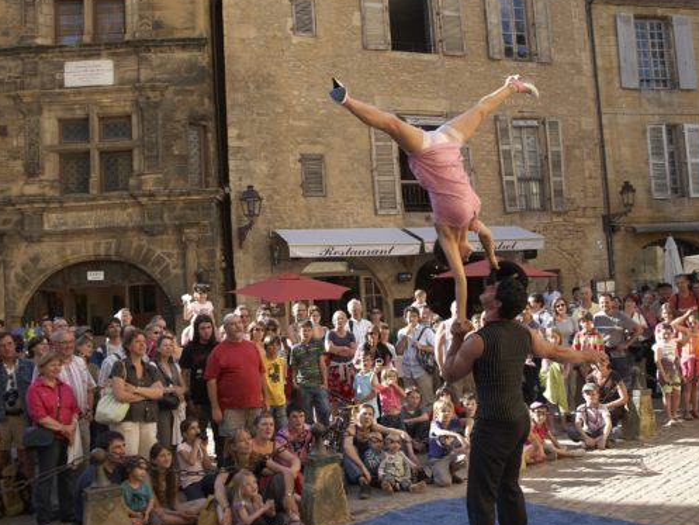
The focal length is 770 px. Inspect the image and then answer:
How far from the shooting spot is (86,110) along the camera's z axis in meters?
15.6

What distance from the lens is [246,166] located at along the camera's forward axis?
1597 centimetres

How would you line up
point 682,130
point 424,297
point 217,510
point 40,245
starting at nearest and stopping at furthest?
point 217,510, point 424,297, point 40,245, point 682,130

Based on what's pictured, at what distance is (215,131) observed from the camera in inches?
646

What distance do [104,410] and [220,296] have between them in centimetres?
855

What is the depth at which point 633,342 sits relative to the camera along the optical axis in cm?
1096

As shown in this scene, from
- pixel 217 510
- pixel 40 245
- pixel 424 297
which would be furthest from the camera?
pixel 40 245

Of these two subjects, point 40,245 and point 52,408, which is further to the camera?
point 40,245

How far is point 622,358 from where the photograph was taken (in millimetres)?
10874

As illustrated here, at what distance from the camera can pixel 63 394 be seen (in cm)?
705

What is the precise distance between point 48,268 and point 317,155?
19.6 ft

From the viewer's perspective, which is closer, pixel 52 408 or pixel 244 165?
pixel 52 408

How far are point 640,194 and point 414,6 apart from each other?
7482 millimetres

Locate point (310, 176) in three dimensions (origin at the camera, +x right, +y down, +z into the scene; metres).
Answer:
(-0.84, -1.82, 16.40)

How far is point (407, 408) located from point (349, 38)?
401 inches

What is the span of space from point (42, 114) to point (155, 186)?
9.02 feet

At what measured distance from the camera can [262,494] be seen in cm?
674

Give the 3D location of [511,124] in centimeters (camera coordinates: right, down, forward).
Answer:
(376, -321, 1831)

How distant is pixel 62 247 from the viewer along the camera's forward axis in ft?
49.8

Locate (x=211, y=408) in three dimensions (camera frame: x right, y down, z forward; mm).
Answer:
(-1378, 1463, 7647)

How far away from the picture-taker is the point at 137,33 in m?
15.7

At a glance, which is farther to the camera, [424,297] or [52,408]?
[424,297]

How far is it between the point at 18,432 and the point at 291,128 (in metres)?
10.2
